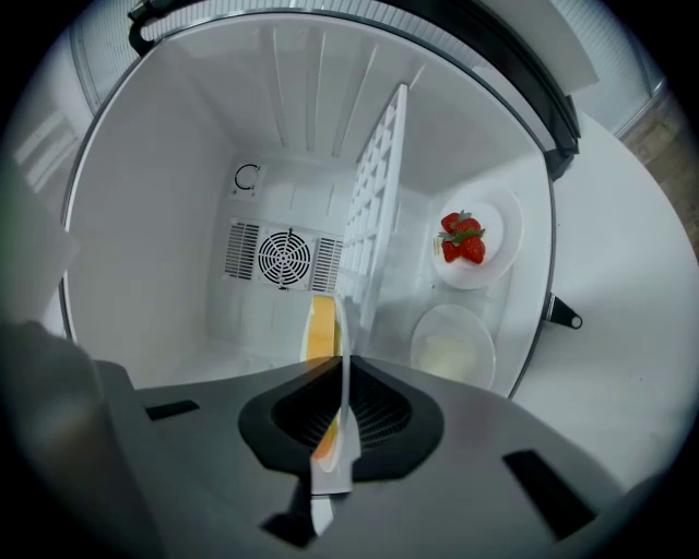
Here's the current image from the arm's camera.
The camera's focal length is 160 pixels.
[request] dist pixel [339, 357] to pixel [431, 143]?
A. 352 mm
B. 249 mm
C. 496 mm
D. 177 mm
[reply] B
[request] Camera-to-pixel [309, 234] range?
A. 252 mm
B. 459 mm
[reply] A
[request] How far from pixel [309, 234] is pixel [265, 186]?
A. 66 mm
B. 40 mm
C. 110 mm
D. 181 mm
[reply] C
